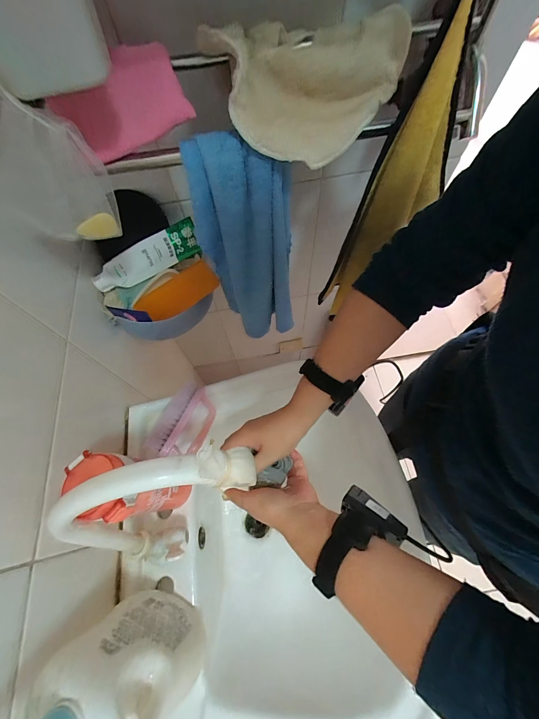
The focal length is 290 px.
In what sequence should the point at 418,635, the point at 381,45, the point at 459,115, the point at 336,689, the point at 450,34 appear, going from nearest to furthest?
the point at 418,635 < the point at 450,34 < the point at 381,45 < the point at 459,115 < the point at 336,689

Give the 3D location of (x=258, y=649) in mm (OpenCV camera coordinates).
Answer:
(-16, 424, 427)

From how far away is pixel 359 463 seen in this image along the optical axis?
0.52 meters

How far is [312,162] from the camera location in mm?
313

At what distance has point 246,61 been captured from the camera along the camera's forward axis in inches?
10.68

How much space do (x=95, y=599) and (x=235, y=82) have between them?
0.59m

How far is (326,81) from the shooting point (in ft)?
0.97

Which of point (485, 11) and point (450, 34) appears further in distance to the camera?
point (485, 11)

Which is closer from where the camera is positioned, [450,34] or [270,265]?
[450,34]

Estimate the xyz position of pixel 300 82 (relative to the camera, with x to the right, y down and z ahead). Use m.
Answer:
(0.031, -0.282, 0.296)

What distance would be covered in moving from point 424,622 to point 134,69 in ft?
1.71

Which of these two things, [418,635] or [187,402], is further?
[187,402]

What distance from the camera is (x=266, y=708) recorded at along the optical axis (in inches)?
14.27

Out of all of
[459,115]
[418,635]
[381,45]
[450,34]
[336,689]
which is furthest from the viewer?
[336,689]

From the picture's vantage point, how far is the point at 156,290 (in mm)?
475

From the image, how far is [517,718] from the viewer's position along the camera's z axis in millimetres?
163

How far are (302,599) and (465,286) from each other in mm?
546

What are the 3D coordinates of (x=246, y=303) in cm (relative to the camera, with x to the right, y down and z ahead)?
(-4.1, -9.7, 50.9)

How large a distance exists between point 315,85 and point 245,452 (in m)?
0.37

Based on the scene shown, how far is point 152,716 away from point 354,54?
2.086ft

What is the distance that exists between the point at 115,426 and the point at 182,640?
0.32 metres

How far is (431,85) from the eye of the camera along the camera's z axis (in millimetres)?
277

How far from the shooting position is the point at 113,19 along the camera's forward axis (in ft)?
1.00
